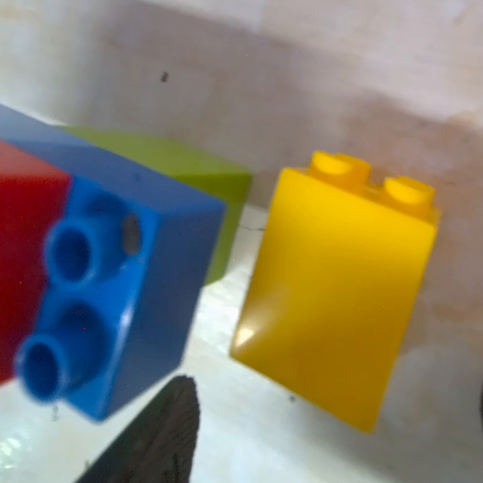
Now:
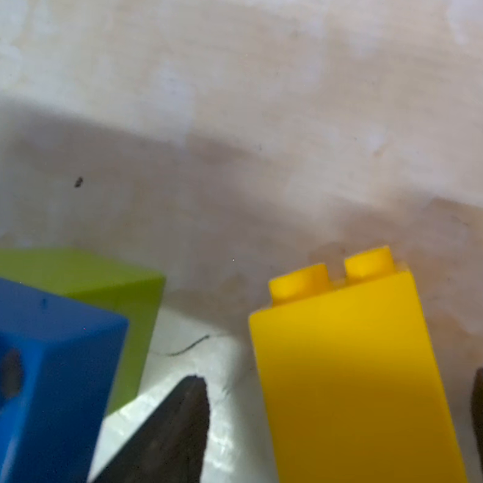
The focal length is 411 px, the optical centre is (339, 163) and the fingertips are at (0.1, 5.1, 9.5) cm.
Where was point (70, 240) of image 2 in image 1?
[164, 132]
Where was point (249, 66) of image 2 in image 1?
out of view
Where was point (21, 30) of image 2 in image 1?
out of view
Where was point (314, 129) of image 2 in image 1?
[388, 2]
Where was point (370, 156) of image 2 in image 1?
[450, 24]
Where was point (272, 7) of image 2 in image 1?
out of view
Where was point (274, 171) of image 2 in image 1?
[348, 50]
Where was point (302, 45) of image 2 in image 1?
out of view
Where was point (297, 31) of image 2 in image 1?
out of view
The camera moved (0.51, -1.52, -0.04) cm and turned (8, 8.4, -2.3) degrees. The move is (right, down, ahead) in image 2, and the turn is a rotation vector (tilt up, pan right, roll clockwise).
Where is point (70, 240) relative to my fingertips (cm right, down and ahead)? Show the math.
Match in image 1: (164, 132)
Lens distortion: small, but non-square pixels can throw off triangulation
Depth ≈ 11.9 cm
Right of the camera = (x − centre x) × depth ÷ focal length = (70 − 339) × 11.9 ÷ 411 = -7.8 cm
Down from the camera = (y − centre y) × depth ÷ focal length = (240 − 163) × 11.9 ÷ 411 = 2.2 cm
Offset = (right, down, depth) − fingertips = (-7.8, 2.2, 11.9) − (0.1, 5.1, 9.5) = (-7.9, -2.9, 2.4) cm
Between the fingers? no
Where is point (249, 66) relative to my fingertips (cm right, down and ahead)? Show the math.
Match in image 1: out of view, so can't triangulate
Depth ≈ 12.0 cm
Right of the camera ≈ -2.6 cm
Down from the camera ≈ -2.6 cm
Offset = (right, down, depth) − fingertips = (-2.6, -2.6, 12.0) − (0.1, 5.1, 9.5) = (-2.7, -7.7, 2.5) cm
Between the fingers? no
